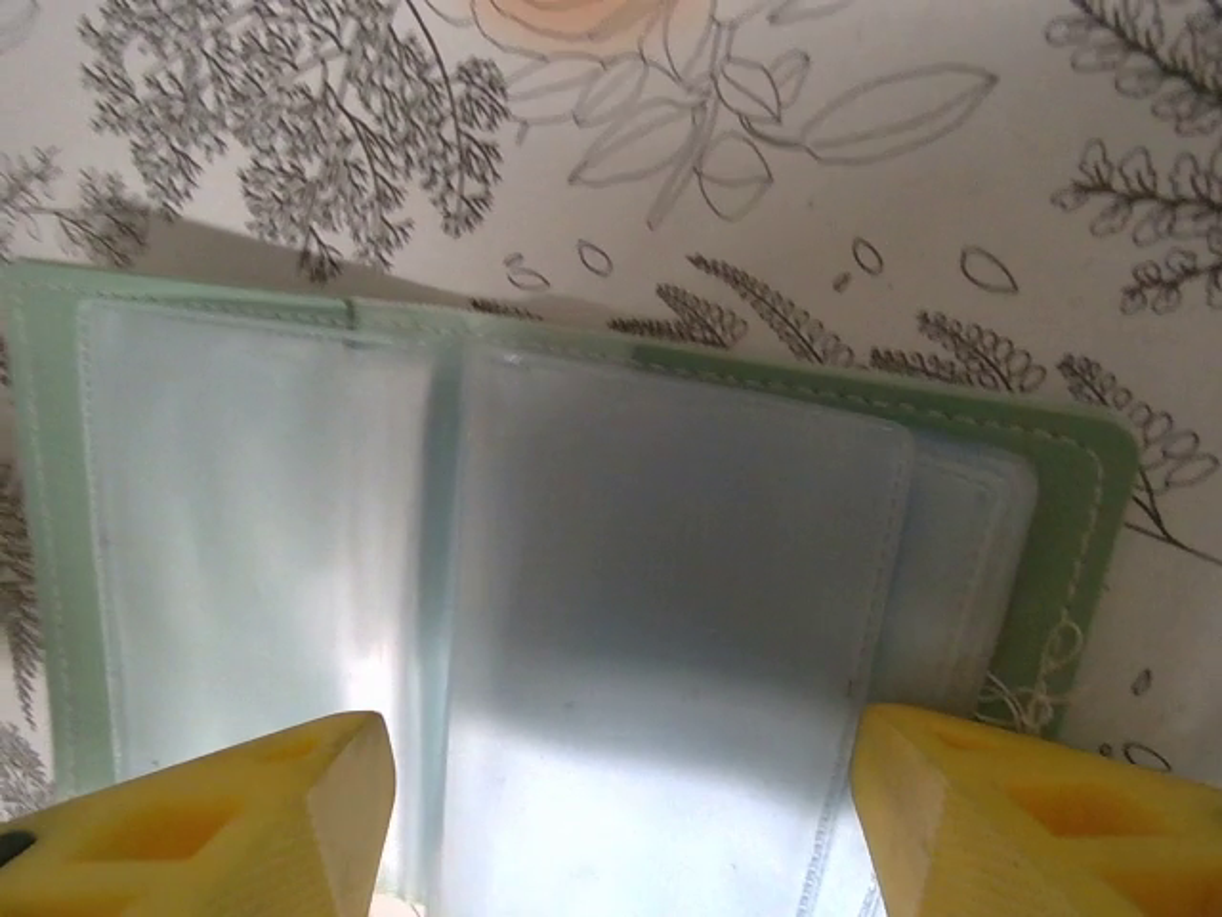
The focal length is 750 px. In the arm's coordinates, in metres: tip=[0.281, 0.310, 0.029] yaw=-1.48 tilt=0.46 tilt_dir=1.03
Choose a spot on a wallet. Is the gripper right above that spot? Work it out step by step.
Wallet: at (621, 574)
Going straight down, the gripper lands at: (658, 696)
Offset right in the picture ≈ -0.004 m
Offset up in the picture ≈ 0.018 m
Picture right, in the arm's axes = (cos(yaw), sin(yaw)) = (cos(-1.48), sin(-1.48)) = (0.091, -0.996)
Picture up, in the arm's axes = (-sin(yaw), cos(yaw)) = (0.996, 0.091)
Move = offset right · picture right + offset up · picture up = -0.004 · (0.091, -0.996) + 0.018 · (0.996, 0.091) = (0.018, 0.006) m
New position = tip + move = (0.281, 0.310) + (0.018, 0.006) = (0.299, 0.316) m
Distance to move = √(0.018² + 0.006²) = 0.019 m
Lined up (within 0.02 m)? 0.019 < 0.02, so yes
